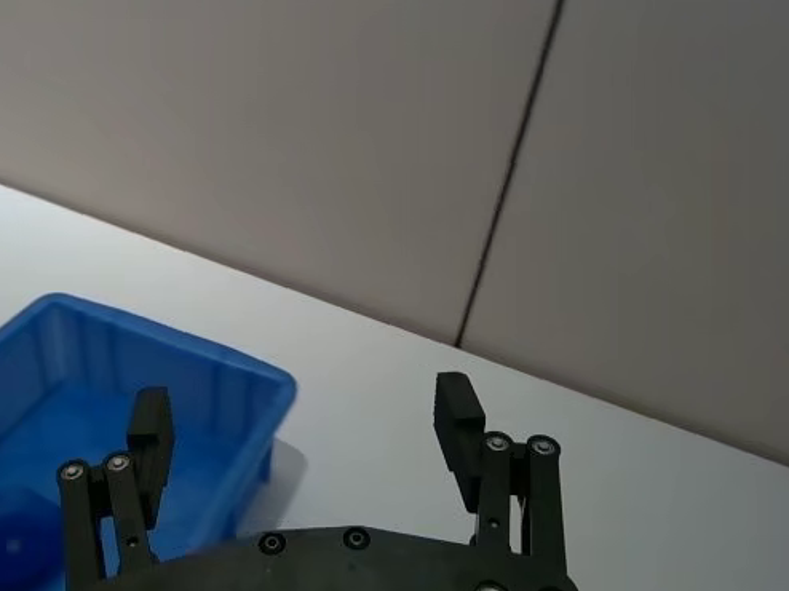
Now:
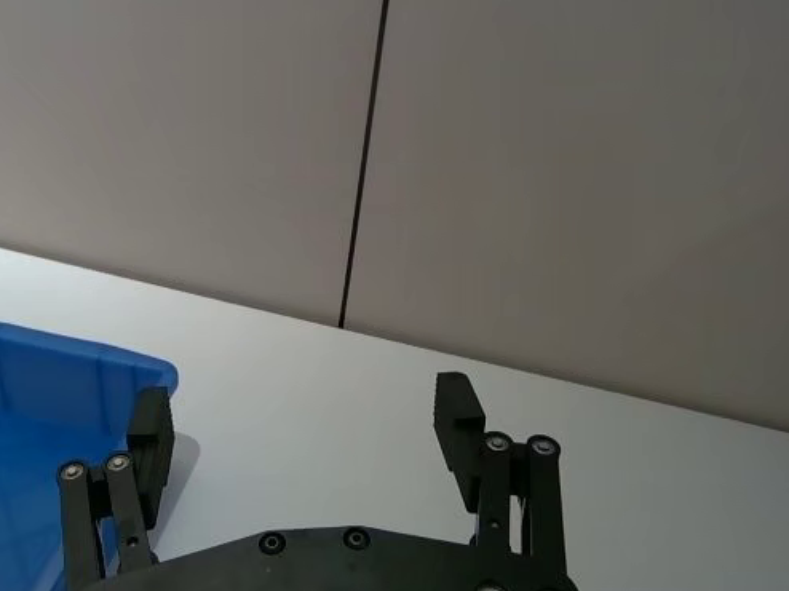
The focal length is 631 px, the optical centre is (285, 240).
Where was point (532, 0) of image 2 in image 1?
[749, 11]
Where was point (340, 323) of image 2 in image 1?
[457, 342]
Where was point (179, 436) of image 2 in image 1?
[287, 448]
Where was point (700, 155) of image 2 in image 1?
out of view
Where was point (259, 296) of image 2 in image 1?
[374, 304]
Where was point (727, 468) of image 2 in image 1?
out of view
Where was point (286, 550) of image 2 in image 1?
on the gripper
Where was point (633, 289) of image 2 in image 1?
out of view
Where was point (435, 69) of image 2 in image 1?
[613, 82]
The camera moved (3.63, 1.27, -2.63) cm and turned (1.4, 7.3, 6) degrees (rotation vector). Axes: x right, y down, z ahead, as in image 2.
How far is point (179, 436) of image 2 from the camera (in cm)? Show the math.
Match in image 1: (287, 448)
Lens distortion: small
Corrected for the turn = (287, 448) rotated by (-1.4, -7.3, -6) degrees = (229, 469)
Shift in x = 229 - 179 = 50 px
Pixels from centre = 229 - 285 = -56 px
Depth = (focal length * move right - pixels from centre * move ahead) / shift = (631 * 3.63 - (-56) * (-2.63)) / 50 = (2290.53 - 147.28) / 50 = 2143.25 / 50 = 42.9 cm
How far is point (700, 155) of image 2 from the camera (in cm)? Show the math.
Match in image 1: out of view, so can't triangulate
Depth by eye: about 40.7 cm
